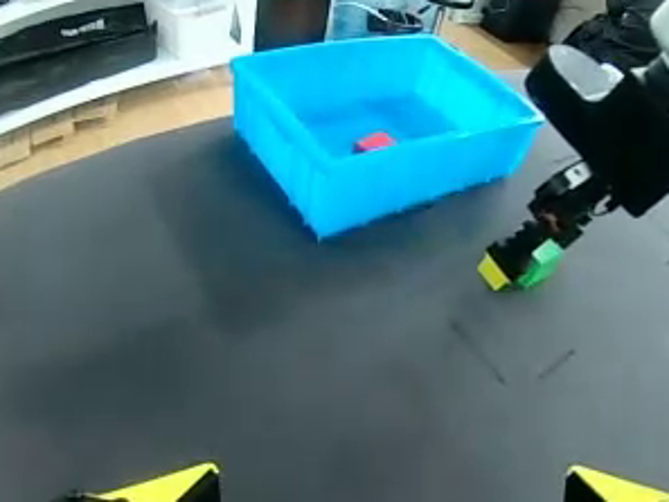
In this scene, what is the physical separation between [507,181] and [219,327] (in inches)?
11.50

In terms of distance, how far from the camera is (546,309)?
12.65 inches

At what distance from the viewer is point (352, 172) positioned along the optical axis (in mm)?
300

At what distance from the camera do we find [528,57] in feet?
8.25

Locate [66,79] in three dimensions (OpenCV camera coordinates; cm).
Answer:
(-98.4, -63.8, 145.1)

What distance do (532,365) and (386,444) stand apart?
116mm

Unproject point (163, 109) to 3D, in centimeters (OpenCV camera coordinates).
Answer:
(-65.7, -54.6, 167.4)

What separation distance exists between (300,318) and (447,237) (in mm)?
136

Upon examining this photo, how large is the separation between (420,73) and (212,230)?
0.29m

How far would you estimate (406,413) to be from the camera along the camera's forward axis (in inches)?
10.16

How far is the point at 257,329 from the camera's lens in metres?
0.29

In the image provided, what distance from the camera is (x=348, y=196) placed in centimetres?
31.9

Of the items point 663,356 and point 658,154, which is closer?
point 658,154

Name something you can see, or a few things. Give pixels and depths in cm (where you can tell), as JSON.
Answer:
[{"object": "box", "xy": [302, 165], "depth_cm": 31.8}, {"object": "green cube", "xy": [539, 264]}]

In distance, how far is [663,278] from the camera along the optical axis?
1.203ft

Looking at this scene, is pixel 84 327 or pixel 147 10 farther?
pixel 147 10

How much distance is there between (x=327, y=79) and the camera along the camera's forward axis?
42.9cm
